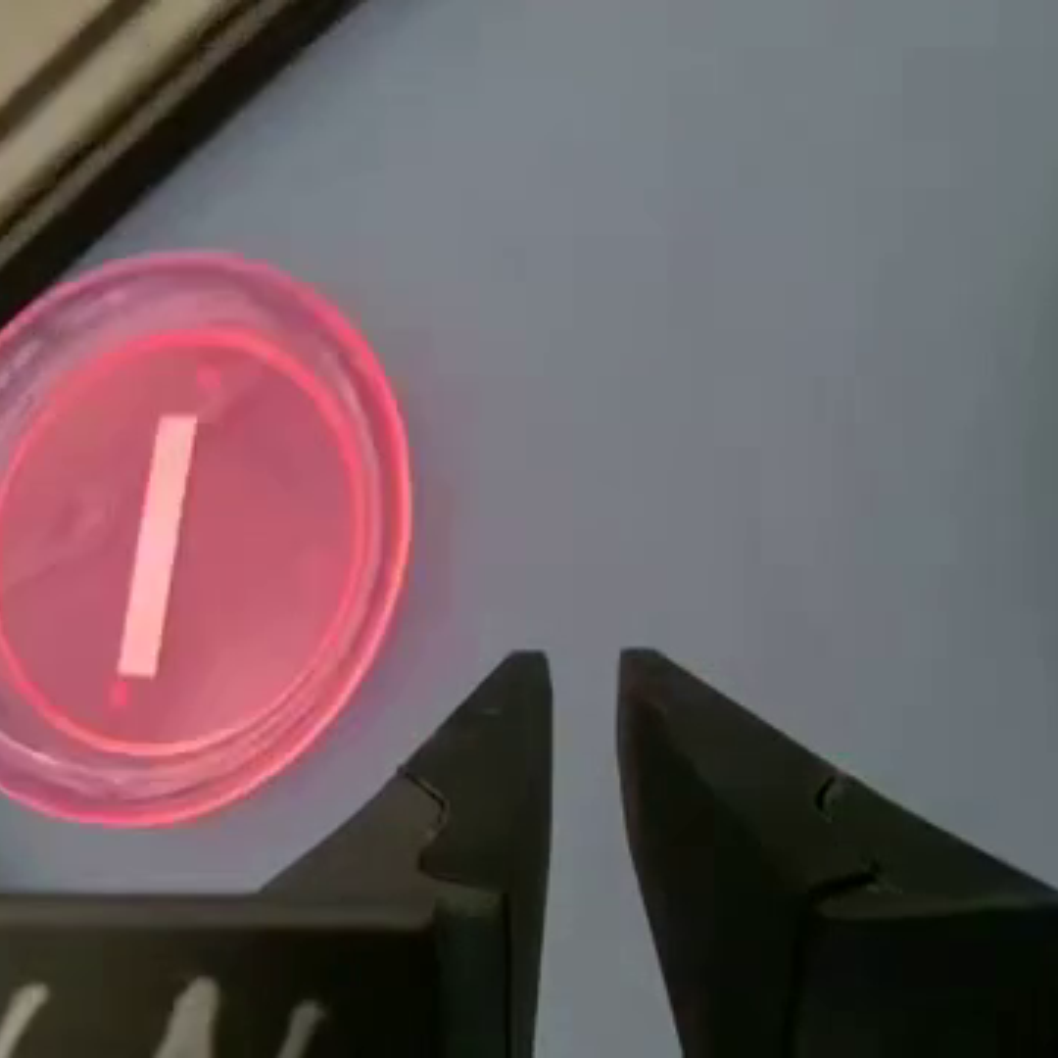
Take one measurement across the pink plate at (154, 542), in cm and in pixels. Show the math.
True size: about 16.2 cm
Opposite edges: (23, 801), (284, 278)
Size in the image = sqrt((284 - 23)^2 + (801 - 278)^2) = 585 px
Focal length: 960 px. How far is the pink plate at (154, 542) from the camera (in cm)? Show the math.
Depth = focal length * true size / size in the image = 960 * 16.2 / 585 = 26.6 cm
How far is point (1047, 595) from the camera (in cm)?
21.1
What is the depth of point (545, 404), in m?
0.250
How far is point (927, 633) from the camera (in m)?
0.216
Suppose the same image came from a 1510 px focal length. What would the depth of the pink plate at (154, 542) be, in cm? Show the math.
Depth = focal length * true size / size in the image = 1510 * 16.2 / 585 = 41.8 cm
